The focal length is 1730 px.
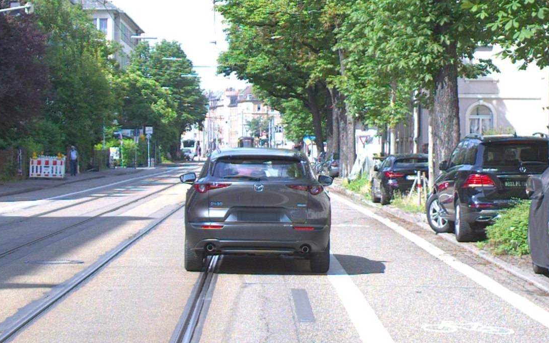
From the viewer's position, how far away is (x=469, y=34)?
1446 inches

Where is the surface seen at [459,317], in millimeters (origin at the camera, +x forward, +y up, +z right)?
(16137, -1350, 1719)

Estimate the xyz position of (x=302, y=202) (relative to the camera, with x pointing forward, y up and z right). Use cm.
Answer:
(2020, -36, 32)

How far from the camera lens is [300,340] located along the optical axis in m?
13.8

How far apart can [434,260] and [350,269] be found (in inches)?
106

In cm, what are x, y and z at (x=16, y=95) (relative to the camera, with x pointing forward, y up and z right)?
(7286, 318, -1083)

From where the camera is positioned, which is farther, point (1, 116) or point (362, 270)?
point (1, 116)

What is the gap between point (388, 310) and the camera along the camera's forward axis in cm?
1635

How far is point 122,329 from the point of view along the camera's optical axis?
14378mm

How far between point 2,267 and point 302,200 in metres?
4.01

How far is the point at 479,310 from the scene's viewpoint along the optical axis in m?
16.8

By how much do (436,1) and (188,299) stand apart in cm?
2049

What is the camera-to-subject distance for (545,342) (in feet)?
47.3

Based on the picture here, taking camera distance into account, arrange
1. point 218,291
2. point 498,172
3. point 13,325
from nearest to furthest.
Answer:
point 13,325 < point 218,291 < point 498,172

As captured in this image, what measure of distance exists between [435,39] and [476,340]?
75.8 feet

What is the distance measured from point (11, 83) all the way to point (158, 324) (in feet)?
189

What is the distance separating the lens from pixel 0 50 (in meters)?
71.4

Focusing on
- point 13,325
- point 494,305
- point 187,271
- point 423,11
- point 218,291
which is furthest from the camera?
point 423,11

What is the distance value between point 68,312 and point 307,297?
2.79 metres

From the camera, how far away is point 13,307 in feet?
53.7

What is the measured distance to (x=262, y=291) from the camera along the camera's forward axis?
1832cm

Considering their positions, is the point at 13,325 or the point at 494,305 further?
the point at 494,305

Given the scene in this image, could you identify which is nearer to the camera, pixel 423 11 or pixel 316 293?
pixel 316 293
